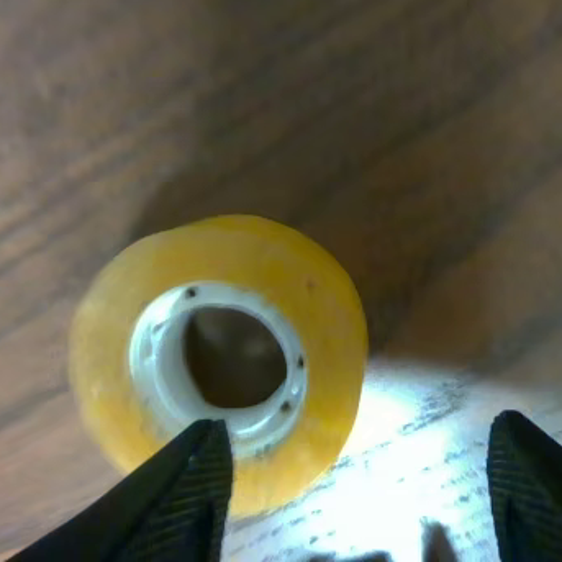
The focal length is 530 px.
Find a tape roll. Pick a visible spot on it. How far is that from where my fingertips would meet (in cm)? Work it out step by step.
Where the fingertips would meet: at (356, 460), depth ≈ 9.5 cm
Tape roll: at (236, 261), depth ≈ 9.4 cm
Forward = object depth - fingertip depth = 9.4 - 9.5 = -0.1 cm
Right of the fingertips ≈ -2.1 cm
Down from the fingertips ≈ -3.5 cm
Straight-line distance = sqrt(forward^2 + right^2 + down^2) = sqrt((-0.1)^2 + (-2.1)^2 + (-3.5)^2) = 4.1 cm
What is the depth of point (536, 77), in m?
0.100
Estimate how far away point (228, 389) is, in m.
0.116
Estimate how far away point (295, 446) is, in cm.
10.0
